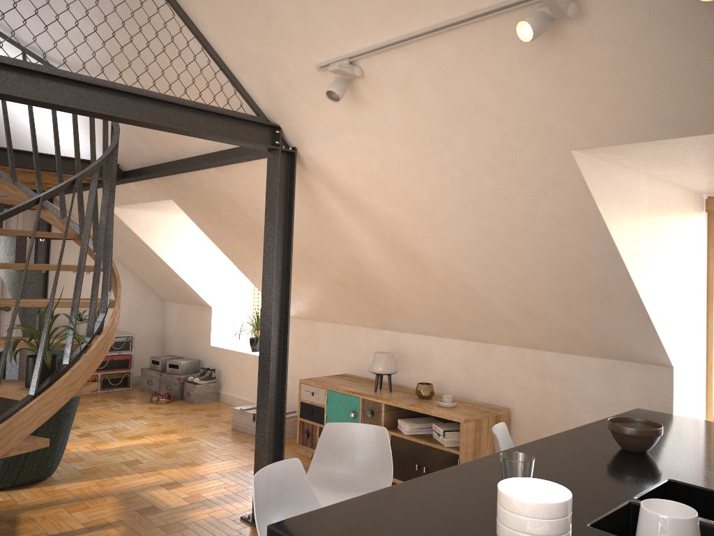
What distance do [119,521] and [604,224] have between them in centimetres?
334

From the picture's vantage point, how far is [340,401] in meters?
5.00

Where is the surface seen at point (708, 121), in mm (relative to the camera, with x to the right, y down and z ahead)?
(1379, -470, 2422)

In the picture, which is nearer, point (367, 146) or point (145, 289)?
point (367, 146)

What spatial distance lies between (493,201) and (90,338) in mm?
2459

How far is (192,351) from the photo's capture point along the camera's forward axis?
791 centimetres

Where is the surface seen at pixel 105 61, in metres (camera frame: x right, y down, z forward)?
(-1.79, -1.28, 4.40)

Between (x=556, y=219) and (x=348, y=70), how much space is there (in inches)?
52.9

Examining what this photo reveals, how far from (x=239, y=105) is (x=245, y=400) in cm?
403

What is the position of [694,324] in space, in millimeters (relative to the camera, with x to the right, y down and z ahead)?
(2202, 541, 4026)

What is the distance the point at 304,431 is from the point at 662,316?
3.04 meters

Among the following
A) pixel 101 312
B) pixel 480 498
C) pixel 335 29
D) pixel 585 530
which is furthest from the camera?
pixel 101 312

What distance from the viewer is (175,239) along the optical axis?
728 centimetres

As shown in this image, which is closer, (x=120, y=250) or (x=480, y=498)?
(x=480, y=498)

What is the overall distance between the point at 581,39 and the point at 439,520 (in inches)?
72.6

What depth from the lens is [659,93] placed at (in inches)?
95.9

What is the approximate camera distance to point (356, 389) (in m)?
5.05

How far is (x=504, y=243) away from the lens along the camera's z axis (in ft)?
12.0

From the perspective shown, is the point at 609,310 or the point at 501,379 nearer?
the point at 609,310

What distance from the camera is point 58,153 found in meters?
4.74

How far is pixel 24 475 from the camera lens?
4296 millimetres

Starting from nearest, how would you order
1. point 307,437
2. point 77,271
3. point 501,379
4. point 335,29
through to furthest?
1. point 335,29
2. point 77,271
3. point 501,379
4. point 307,437

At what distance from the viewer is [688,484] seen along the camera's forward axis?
2097 millimetres
